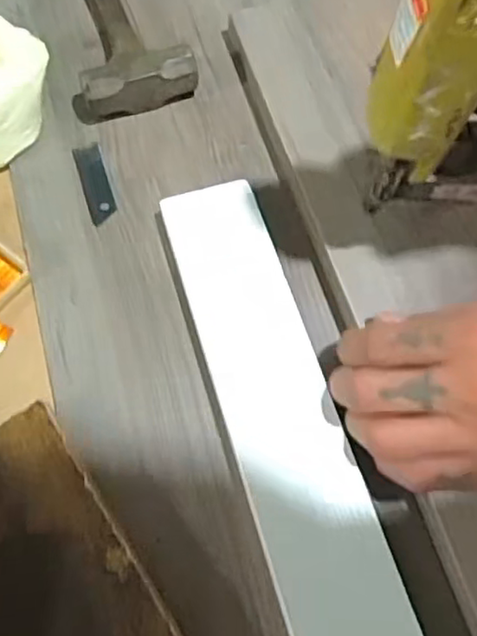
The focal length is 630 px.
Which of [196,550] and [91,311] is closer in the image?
[196,550]

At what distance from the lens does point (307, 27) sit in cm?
41.3

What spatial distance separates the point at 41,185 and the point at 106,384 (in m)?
0.135

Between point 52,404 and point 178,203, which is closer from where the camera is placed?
point 52,404

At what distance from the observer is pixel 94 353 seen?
13.06 inches

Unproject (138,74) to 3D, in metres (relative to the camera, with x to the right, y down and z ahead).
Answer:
(-0.062, -0.149, 0.375)

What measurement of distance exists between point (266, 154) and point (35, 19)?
0.196 meters

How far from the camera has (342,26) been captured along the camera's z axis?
42.5 centimetres

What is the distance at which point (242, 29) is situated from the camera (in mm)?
403

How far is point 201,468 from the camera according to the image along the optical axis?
315 millimetres

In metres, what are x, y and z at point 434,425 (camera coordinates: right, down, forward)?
(0.085, 0.047, 0.279)

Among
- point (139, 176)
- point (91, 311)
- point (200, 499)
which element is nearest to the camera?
point (200, 499)

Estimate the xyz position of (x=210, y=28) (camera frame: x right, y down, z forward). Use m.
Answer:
(-0.020, -0.203, 0.431)

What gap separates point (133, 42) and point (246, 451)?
0.884ft

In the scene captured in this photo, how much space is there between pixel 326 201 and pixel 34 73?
195 mm

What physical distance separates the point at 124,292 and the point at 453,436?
184mm

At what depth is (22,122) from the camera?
1.212 ft

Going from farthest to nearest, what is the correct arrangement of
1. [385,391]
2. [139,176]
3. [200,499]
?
[139,176] → [200,499] → [385,391]

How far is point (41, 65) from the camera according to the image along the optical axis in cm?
37.7

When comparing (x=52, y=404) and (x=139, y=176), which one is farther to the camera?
(x=139, y=176)

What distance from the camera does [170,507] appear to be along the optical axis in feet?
1.002

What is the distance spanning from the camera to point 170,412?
32.1 cm

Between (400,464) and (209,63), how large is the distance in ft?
0.955
